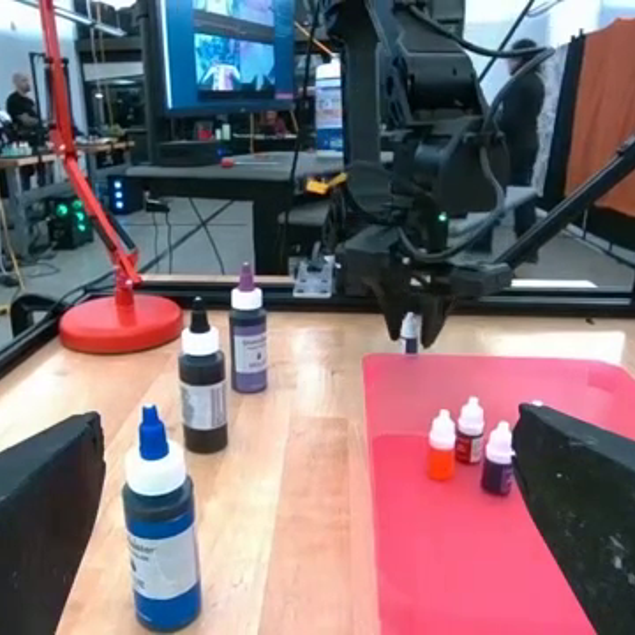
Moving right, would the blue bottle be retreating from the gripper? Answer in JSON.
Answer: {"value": false}
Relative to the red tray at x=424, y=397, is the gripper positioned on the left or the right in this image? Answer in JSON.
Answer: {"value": "left"}
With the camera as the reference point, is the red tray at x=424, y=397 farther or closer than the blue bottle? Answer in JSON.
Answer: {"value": "farther"}
